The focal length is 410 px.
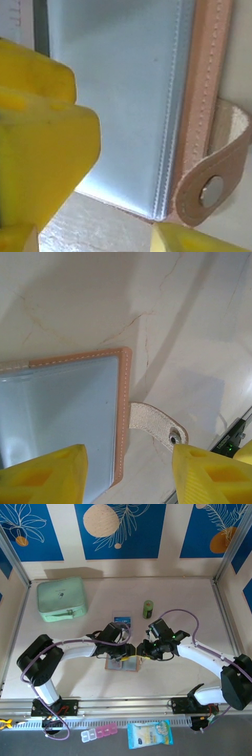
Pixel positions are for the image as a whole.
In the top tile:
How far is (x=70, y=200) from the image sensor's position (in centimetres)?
21.6

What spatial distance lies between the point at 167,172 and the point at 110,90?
0.040 metres

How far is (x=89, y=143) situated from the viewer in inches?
4.32

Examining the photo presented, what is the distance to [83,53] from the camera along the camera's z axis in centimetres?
16.5

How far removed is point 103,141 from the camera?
6.99 inches

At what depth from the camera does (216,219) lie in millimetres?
171

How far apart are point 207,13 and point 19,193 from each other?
0.293 ft

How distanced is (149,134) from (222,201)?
36mm

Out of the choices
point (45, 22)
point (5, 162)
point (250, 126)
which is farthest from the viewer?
point (45, 22)

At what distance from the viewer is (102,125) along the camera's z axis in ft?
0.571

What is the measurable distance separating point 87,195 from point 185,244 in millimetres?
128

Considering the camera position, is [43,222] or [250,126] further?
[250,126]

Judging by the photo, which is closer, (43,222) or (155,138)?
(43,222)

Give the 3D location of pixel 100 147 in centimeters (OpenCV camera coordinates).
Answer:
(-0.7, 0.6, 11.5)

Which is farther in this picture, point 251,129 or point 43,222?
point 251,129

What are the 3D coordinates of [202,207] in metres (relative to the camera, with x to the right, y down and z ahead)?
(0.026, 0.028, 0.149)

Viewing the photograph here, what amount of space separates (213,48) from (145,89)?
0.030 meters

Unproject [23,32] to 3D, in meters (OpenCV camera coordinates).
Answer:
(-0.045, -0.041, 0.177)

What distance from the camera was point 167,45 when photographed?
14.8cm

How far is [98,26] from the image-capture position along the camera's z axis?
0.515ft

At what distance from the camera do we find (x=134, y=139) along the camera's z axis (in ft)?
0.554

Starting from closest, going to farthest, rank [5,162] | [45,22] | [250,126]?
[5,162]
[250,126]
[45,22]

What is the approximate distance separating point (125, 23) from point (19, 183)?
83 millimetres
